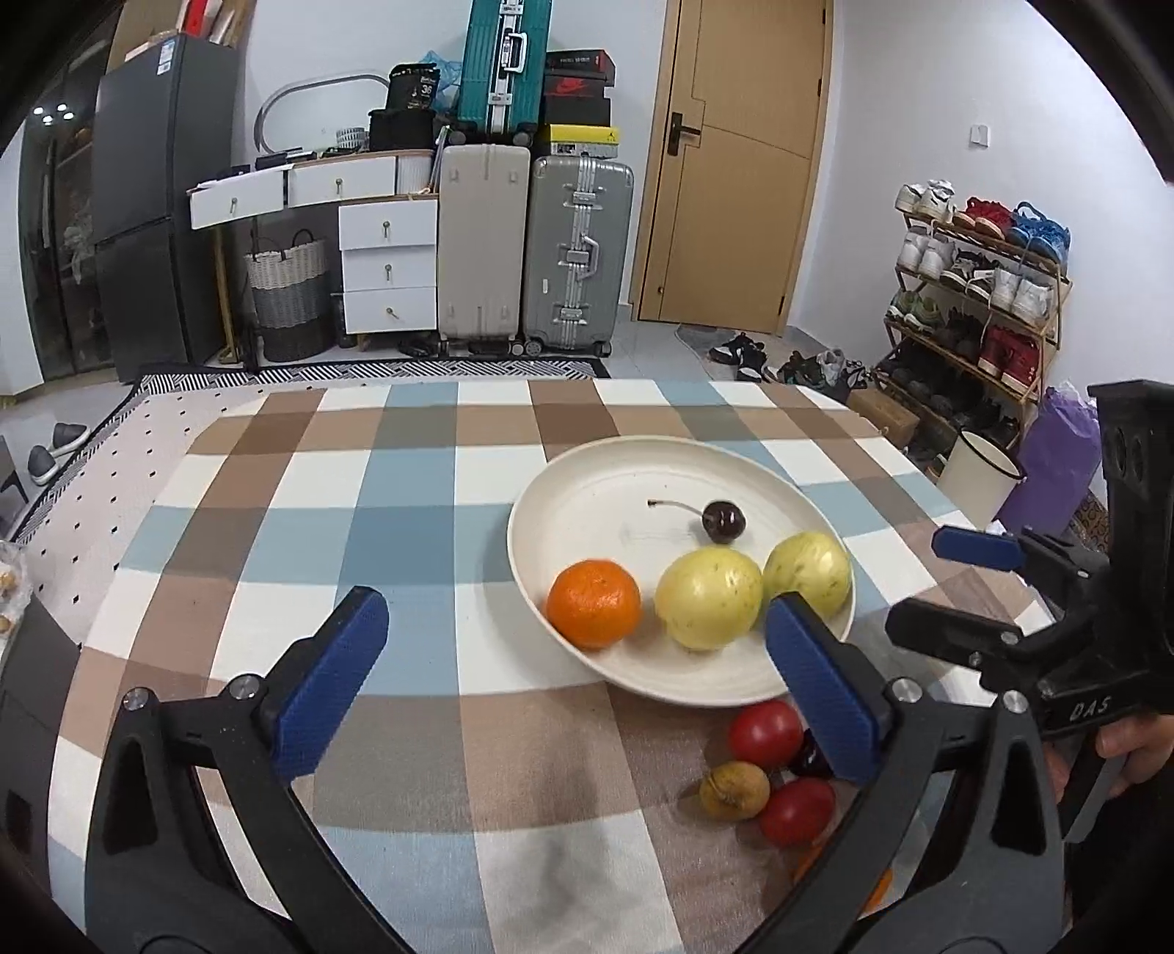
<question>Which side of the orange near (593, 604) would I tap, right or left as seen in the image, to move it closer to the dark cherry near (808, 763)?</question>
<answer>Left</answer>
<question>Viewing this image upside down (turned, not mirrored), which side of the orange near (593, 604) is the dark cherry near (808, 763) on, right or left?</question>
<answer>Left</answer>
